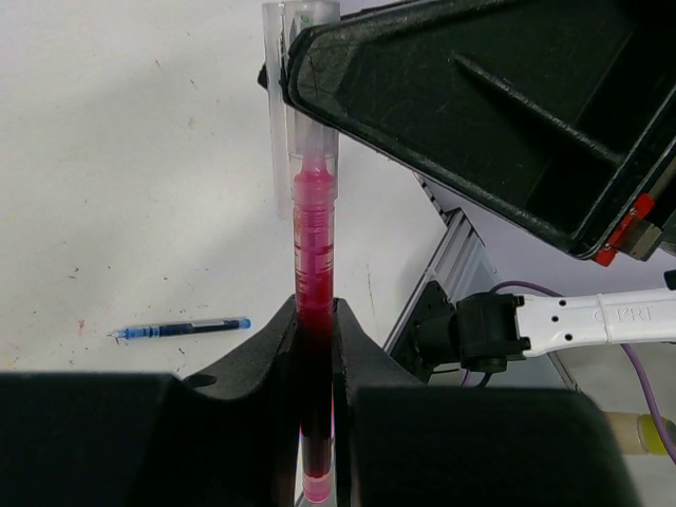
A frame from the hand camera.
What distance is point [88, 362] from the camera at in cm? Leave out the unit.
30.2
What distance is point [17, 86] from the camera at in cm? Leave out the unit.
31.7
What distance is point [305, 88] from the camera at in cm? Leave out the unit.
7.6
What distance is point [585, 364] from the camera at in cm? Leave out the unit.
92.1
What distance is point [211, 34] from the camera at in cm? Leave out the unit.
46.3
What distance is point [218, 24] from the camera at in cm? Leave out the unit.
47.3
